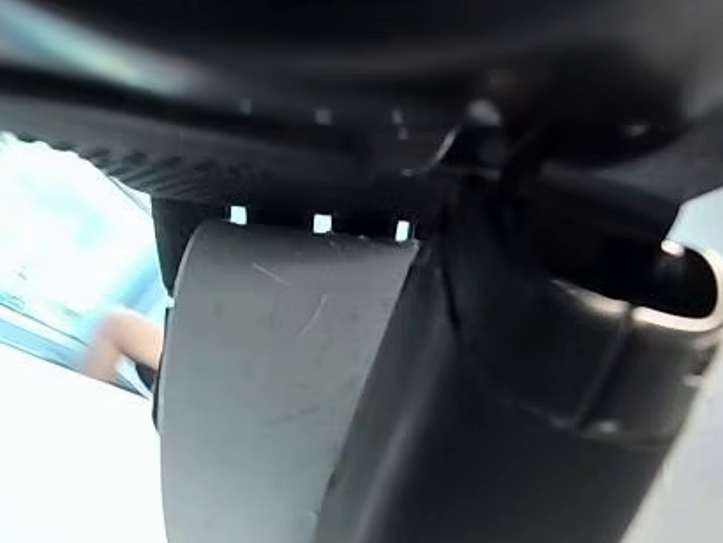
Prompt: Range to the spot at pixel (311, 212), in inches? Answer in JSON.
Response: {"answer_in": 3.7}

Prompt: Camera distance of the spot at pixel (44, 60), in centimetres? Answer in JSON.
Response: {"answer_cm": 4.9}

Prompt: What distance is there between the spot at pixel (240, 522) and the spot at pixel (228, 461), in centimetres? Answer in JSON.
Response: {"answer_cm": 1.0}

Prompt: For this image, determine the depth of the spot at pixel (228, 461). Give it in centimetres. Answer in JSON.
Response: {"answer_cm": 8.1}

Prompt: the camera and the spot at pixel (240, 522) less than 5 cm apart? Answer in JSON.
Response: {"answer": false}

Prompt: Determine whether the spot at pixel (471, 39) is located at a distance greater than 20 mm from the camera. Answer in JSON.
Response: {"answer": true}

